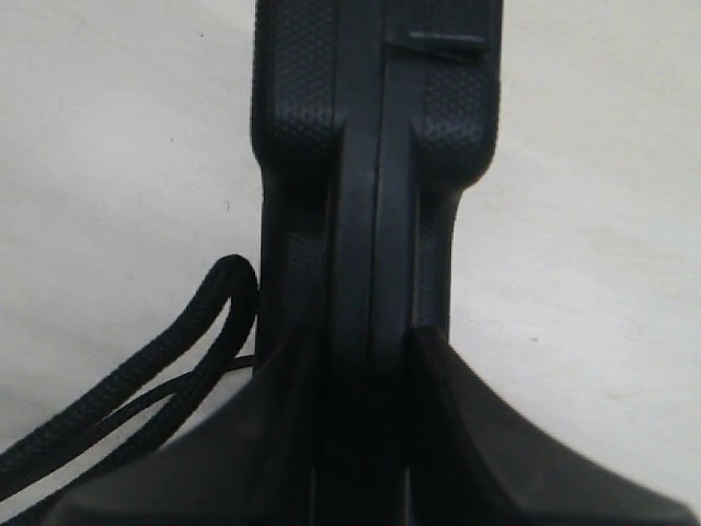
Of the surface at (486, 32) and the surface at (159, 96), the one in front from the camera's view is the surface at (486, 32).
Between the surface at (684, 278) and the case near (372, 164), the object deeper in the scene is the surface at (684, 278).
The depth of the surface at (292, 270) is 137 mm.
The surface at (452, 94) lies at roughly 118 mm from the camera.
Of the surface at (475, 164) and the surface at (455, 288), the shallower in depth is the surface at (475, 164).
Straight-line distance, the case near (372, 164) to the surface at (475, 164): 24 mm.
